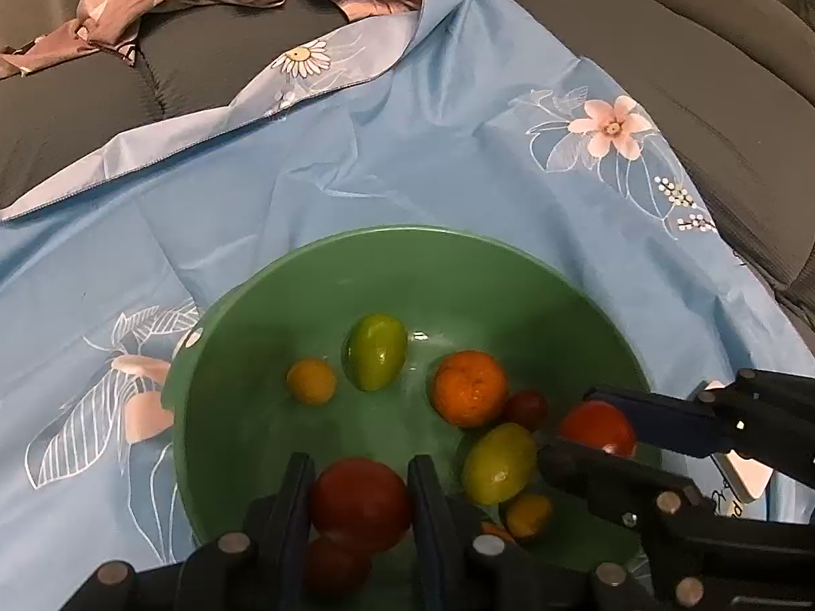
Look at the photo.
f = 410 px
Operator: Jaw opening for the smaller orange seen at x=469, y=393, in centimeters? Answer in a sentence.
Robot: The physical width of the smaller orange seen at x=469, y=393 comes out to 4.0 centimeters.
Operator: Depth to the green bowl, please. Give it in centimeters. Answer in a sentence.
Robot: The green bowl lies at roughly 22.6 centimeters from the camera.
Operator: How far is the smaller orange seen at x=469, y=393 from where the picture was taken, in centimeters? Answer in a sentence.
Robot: The smaller orange seen at x=469, y=393 is at a depth of 20.3 centimeters.
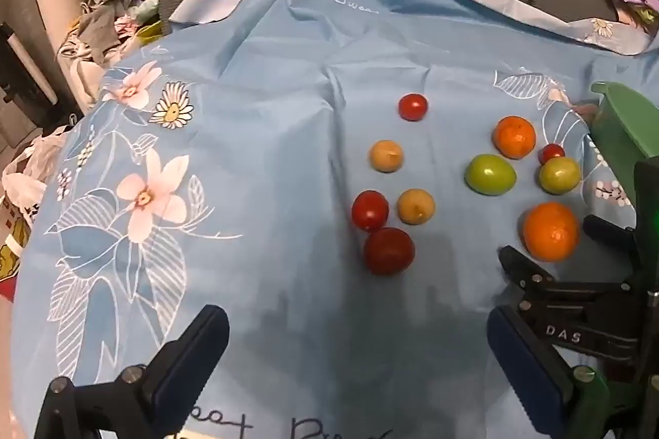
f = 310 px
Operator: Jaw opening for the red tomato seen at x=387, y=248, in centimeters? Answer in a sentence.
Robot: The physical width of the red tomato seen at x=387, y=248 comes out to 3.2 centimeters.
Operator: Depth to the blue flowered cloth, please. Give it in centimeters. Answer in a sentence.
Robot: The blue flowered cloth lies at roughly 13.8 centimeters from the camera.
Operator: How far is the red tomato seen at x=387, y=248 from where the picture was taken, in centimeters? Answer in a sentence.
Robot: The red tomato seen at x=387, y=248 is at a depth of 18.8 centimeters.
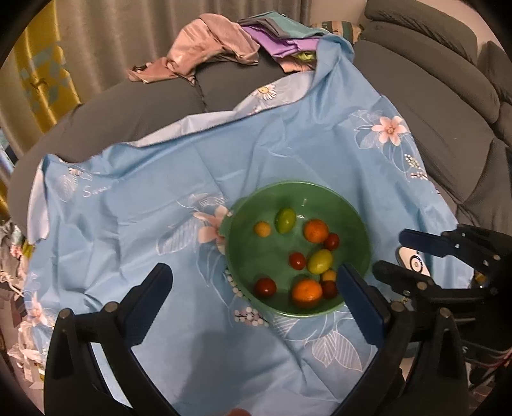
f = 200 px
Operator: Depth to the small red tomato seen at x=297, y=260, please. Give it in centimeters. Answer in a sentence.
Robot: The small red tomato seen at x=297, y=260 lies at roughly 29.1 centimeters from the camera.
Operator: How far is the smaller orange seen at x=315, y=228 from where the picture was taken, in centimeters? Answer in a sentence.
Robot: The smaller orange seen at x=315, y=228 is at a depth of 30.6 centimeters.
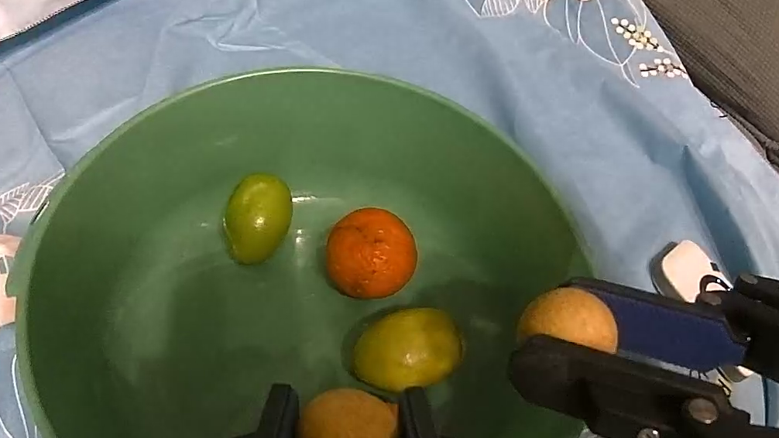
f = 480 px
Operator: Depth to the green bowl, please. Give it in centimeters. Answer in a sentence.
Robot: The green bowl lies at roughly 19.8 centimeters from the camera.
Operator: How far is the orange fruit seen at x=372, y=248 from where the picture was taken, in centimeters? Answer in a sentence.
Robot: The orange fruit seen at x=372, y=248 is at a depth of 20.6 centimeters.
